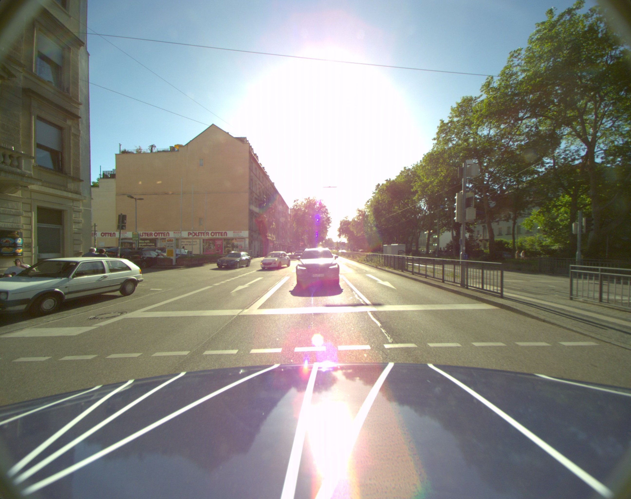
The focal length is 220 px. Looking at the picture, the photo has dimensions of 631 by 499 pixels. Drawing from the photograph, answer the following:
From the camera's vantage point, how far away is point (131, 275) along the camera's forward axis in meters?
8.38

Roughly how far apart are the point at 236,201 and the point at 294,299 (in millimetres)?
33256

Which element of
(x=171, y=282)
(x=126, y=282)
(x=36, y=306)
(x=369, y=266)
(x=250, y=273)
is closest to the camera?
(x=36, y=306)

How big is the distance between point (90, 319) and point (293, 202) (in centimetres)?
7226

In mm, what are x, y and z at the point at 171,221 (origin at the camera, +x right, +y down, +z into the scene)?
(-25021, -5244, 38228)

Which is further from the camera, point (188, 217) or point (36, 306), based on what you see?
point (188, 217)

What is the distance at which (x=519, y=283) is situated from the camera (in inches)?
390

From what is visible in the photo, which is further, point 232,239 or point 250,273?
point 232,239

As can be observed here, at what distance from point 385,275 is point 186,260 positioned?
16711 mm

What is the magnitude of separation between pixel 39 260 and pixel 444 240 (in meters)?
85.6

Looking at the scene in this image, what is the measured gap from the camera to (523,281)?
1067 cm

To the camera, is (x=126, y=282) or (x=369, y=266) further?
(x=369, y=266)

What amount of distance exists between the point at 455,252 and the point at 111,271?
39736 mm

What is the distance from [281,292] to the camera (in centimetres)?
898

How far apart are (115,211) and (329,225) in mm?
54252

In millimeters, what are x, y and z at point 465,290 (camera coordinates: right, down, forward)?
(5204, 1340, 7770)

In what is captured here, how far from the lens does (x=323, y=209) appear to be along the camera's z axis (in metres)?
76.0

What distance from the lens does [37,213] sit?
906 centimetres

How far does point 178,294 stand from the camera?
9243 millimetres

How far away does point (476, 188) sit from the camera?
3496 cm

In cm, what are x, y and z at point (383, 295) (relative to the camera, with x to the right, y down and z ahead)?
(236, 154, 786)

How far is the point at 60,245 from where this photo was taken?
9.85m

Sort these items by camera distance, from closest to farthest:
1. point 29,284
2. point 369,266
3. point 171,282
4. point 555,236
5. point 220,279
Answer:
1. point 29,284
2. point 171,282
3. point 220,279
4. point 369,266
5. point 555,236
